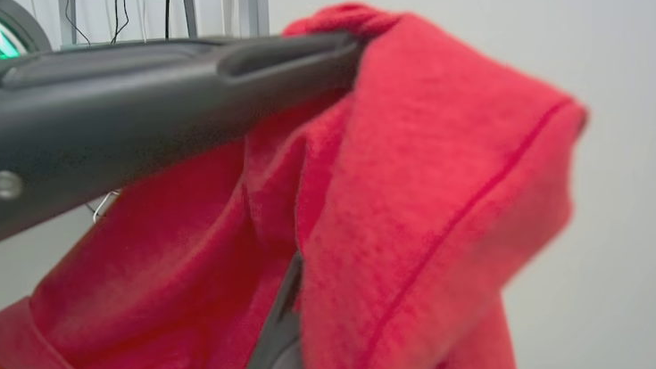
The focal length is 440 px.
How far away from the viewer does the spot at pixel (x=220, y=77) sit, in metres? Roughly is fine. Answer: 0.08
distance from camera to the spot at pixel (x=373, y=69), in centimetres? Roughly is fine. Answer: 9
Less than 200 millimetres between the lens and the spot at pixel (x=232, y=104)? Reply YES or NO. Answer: YES
